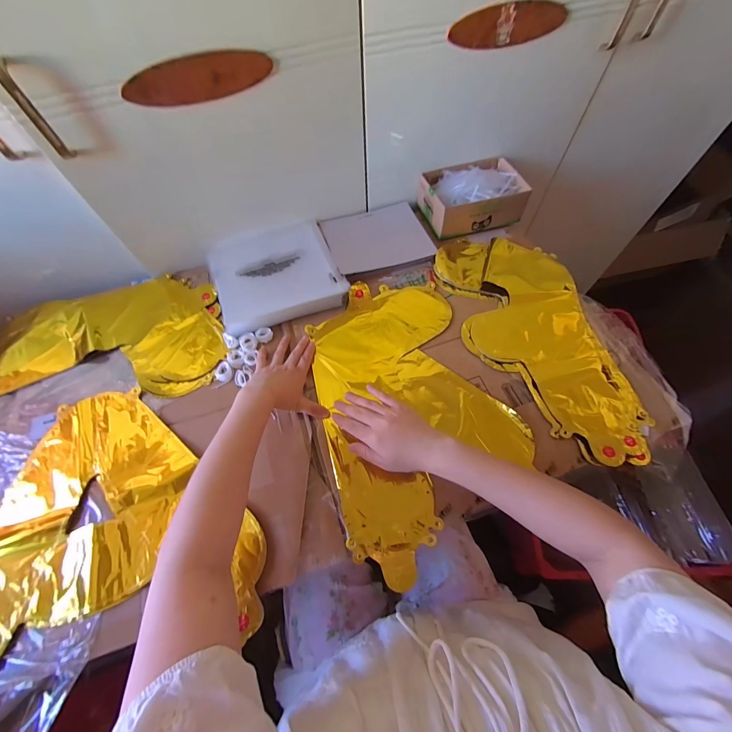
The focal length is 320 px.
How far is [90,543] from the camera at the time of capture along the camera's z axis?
0.41m

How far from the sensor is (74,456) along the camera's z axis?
46.2 cm

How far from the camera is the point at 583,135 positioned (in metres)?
1.04

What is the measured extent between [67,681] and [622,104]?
1663mm

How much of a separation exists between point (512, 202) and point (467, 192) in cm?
9.2

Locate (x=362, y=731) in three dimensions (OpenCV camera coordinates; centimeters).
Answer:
(-0.2, 25.6, 22.5)

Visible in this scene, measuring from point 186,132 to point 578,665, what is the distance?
2.694ft

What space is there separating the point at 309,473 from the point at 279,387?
0.416 feet

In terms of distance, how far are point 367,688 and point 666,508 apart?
2.455ft

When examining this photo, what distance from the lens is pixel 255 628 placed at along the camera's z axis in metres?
0.37

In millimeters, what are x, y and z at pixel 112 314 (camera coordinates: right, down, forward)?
(-459, -93, 583)

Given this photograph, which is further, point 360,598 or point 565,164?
point 565,164

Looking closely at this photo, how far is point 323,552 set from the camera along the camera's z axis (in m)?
0.41

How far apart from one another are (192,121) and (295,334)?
1.220ft

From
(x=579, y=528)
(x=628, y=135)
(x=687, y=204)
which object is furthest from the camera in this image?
(x=687, y=204)

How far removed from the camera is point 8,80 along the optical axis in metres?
0.37

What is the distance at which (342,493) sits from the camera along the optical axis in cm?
43.4

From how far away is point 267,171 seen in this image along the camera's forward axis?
1.995 feet

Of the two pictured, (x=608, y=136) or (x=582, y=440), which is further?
(x=608, y=136)

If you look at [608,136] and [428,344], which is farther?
[608,136]

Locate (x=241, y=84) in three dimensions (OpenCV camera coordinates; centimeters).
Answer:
(-17.5, -39.6, 45.3)

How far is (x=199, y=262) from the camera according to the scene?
24.54 inches

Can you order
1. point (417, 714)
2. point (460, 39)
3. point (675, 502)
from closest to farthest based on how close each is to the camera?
point (417, 714) → point (460, 39) → point (675, 502)
